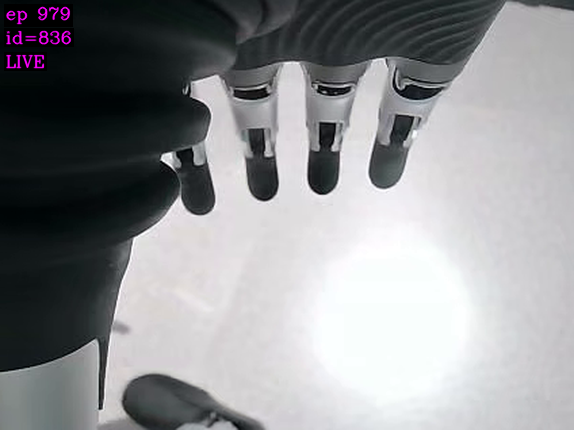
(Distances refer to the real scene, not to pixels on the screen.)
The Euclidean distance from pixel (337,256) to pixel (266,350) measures 138 mm.
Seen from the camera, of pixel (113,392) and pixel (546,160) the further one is pixel (546,160).
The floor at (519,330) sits 472 mm from the camera.
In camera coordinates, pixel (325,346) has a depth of 463 mm.
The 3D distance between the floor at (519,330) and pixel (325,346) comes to 229 mm.
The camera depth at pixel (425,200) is 506 mm.
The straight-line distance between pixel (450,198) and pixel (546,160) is 135 mm.
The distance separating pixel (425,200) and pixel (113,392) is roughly 424 mm.
